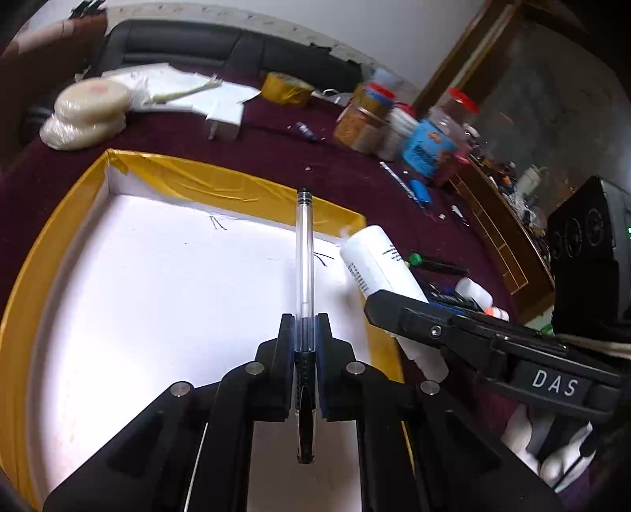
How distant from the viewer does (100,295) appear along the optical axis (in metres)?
0.11

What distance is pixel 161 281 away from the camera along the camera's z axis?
0.14 m

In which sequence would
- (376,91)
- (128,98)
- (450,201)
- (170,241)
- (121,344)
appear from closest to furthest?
(121,344) → (170,241) → (128,98) → (376,91) → (450,201)

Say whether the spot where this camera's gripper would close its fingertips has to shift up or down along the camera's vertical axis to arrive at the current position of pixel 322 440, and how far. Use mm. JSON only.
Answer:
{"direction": "down", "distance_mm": 78}

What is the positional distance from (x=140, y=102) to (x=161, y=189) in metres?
0.20

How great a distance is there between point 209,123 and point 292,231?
17.8 centimetres

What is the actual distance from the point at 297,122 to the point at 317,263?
304 millimetres

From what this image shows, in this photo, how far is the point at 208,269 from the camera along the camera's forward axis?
0.16m

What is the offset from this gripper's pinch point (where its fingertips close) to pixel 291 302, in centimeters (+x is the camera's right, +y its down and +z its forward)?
(-0.8, -0.4, 4.0)

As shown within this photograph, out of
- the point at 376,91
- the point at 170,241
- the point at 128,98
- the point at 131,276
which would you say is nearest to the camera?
the point at 131,276

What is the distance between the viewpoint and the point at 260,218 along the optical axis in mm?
198

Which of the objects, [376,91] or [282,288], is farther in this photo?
[376,91]

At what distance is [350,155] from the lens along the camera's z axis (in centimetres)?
38.5

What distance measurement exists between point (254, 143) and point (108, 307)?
0.845 ft

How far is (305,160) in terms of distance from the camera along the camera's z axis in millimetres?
310

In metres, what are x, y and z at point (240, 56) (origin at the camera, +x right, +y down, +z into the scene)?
(-0.331, -1.064, 0.907)

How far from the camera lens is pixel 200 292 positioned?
0.480ft

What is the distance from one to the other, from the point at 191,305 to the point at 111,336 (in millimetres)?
57

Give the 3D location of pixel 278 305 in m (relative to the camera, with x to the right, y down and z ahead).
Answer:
(-0.018, 0.031, 0.165)

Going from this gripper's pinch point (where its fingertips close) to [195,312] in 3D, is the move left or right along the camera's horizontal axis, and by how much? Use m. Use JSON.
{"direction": "left", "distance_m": 0.067}

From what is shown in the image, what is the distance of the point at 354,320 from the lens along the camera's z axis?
0.18 m

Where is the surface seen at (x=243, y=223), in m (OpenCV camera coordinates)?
(-0.049, -0.029, 0.193)

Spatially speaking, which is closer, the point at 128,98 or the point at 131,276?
the point at 131,276

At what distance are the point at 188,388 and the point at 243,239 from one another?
5.25 inches

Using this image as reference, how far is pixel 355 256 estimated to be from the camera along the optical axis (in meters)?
0.14

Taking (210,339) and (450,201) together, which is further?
(450,201)

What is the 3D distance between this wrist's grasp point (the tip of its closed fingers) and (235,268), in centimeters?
6.7
